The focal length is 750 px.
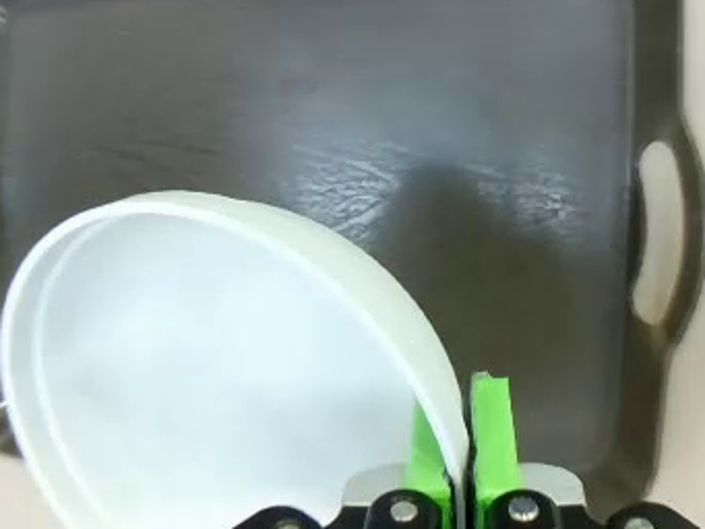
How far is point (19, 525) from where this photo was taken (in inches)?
17.93

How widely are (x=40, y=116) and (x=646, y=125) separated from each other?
0.325 meters

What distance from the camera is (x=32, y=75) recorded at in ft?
1.312

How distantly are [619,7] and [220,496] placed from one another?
278mm

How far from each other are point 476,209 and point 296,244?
22.8cm

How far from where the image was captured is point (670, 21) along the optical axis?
30.0cm

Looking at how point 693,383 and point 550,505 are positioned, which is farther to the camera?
point 693,383

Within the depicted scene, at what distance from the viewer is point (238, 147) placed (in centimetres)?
37.5

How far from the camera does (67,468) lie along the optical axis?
0.607 feet

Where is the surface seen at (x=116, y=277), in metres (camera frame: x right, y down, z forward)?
(-0.055, 0.003, 0.170)

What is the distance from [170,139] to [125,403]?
0.227 meters

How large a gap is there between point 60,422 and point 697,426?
0.302 meters

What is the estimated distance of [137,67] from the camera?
1.256 ft

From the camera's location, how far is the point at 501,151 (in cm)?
34.7

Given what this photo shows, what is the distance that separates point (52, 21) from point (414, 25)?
209 millimetres

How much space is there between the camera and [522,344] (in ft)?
1.176

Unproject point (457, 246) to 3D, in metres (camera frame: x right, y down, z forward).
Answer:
(0.050, -0.008, 0.358)

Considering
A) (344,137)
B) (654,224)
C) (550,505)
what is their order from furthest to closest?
(344,137) > (654,224) > (550,505)

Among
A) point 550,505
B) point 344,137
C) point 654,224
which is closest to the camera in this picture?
point 550,505

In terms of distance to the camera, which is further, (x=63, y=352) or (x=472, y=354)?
(x=472, y=354)

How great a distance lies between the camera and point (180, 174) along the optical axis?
38.5 cm

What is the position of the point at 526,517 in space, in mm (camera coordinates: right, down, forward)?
(25, 39, 108)
